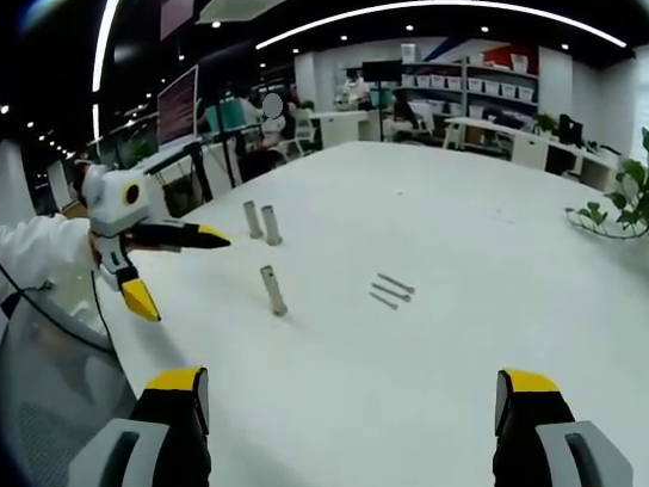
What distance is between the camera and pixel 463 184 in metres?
0.566

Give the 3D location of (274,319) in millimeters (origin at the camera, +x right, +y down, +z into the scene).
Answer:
(-57, 85, 275)

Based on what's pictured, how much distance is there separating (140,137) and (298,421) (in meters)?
5.627

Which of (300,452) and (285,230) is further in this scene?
(285,230)

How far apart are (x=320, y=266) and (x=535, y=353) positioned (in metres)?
0.289

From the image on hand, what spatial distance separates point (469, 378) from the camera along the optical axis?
17.6cm

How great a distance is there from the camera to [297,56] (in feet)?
15.954

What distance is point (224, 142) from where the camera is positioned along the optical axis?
70.56 inches

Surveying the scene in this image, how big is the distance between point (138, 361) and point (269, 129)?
99.17 inches

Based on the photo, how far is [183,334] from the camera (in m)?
0.264

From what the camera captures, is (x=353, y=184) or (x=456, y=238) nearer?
(x=456, y=238)

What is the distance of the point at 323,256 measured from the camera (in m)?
0.368

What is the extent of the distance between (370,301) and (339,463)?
7.05 inches

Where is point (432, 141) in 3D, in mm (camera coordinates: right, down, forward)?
(1927, -1896, 4086)

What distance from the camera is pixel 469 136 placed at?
391.9cm

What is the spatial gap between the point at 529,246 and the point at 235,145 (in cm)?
231.1

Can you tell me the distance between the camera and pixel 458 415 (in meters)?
0.150

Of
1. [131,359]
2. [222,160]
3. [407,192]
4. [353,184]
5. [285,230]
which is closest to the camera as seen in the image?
[131,359]

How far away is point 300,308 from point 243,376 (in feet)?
0.337

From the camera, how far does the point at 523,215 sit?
41.1 centimetres

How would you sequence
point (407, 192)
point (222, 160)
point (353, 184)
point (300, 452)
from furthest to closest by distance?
point (222, 160), point (353, 184), point (407, 192), point (300, 452)

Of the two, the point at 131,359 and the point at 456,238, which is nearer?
the point at 131,359

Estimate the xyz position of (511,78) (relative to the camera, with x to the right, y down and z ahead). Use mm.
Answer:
(3275, -3119, 2924)
